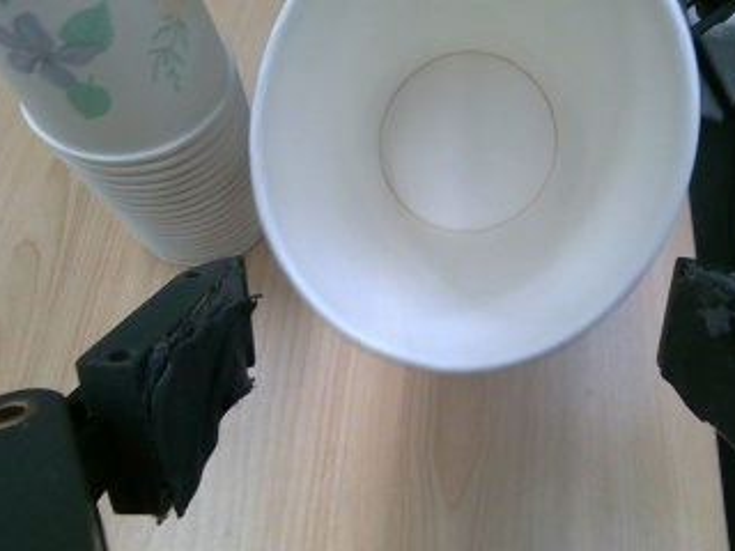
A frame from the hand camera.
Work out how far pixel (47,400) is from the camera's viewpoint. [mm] 67
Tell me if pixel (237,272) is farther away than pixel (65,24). nope
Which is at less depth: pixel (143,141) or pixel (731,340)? pixel (731,340)
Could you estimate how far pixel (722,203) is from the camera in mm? 295
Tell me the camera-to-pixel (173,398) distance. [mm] 71
